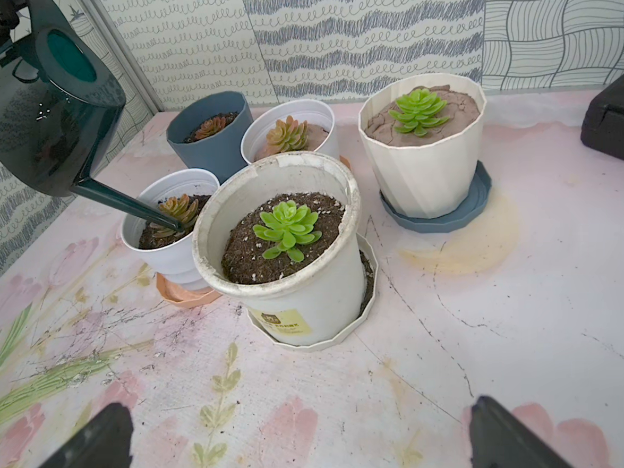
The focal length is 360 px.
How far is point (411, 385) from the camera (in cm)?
33.9
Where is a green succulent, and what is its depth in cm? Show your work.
Pixel: (418, 104)
Edges: (397, 123), (444, 100)
Size in the image = sqrt((444 - 397)**2 + (123 - 100)**2) = 52 px
True size ~ 5.8 cm
Depth = focal length * true size / size in the image = 360 * 5.8 / 52 = 40.2 cm
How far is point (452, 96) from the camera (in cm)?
42.4
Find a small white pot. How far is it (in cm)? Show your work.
Pixel: (425, 175)
Edges: (360, 135), (479, 152)
Size in the image = sqrt((479 - 360)**2 + (152 - 135)**2) = 120 px
True size ~ 13.3 cm
Depth = focal length * true size / size in the image = 360 * 13.3 / 120 = 39.9 cm
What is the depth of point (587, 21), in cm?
49.8
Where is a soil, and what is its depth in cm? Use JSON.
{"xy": [248, 268], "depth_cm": 34.8}
